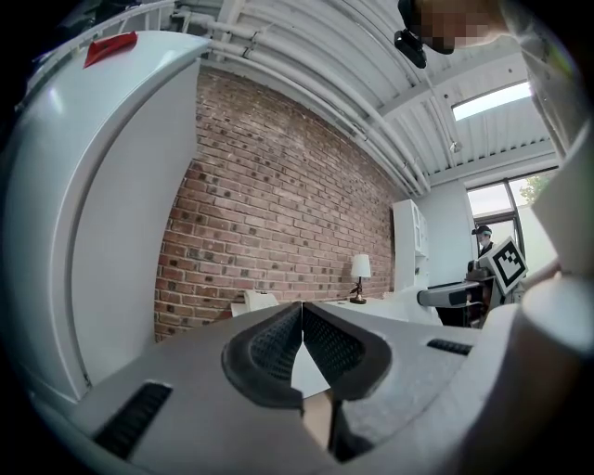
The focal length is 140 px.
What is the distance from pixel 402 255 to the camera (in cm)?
144.1

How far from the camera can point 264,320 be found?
7.1 centimetres

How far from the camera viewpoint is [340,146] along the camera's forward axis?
1.308 meters

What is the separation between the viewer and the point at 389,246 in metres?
1.580

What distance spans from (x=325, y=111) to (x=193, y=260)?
1.815m

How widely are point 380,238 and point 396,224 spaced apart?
0.360 meters

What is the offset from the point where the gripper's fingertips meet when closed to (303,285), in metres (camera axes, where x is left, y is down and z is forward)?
(-0.025, 0.270, 0.779)

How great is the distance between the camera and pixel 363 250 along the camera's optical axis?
1267mm

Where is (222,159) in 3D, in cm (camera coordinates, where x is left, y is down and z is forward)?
(44.7, -45.1, 70.2)

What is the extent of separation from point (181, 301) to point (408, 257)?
2019mm

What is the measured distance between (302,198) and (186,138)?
0.744 meters

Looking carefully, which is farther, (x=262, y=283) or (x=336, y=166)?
(x=336, y=166)

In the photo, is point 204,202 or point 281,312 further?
point 204,202

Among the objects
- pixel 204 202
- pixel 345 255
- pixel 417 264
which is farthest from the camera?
pixel 417 264

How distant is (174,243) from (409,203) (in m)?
2.212

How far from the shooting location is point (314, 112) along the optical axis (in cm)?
118.5

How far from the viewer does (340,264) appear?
108.4 centimetres

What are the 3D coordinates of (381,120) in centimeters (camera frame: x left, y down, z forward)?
(-86.0, -120.6, 108.2)

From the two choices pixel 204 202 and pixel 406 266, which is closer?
pixel 204 202

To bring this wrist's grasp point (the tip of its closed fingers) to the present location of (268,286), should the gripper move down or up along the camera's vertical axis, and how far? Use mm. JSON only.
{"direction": "down", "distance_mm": 235}

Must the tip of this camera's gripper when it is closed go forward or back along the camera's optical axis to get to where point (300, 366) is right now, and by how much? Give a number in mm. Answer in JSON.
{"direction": "forward", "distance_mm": 154}

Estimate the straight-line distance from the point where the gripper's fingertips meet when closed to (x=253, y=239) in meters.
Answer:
0.699

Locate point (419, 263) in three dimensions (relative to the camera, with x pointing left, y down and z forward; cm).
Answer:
(-181.8, 41.0, 173.0)

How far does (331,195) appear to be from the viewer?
1.123 meters

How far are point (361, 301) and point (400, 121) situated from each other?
2.203m

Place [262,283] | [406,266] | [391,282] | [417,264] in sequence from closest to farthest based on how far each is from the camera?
[262,283]
[406,266]
[391,282]
[417,264]

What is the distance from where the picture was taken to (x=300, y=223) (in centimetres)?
93.2
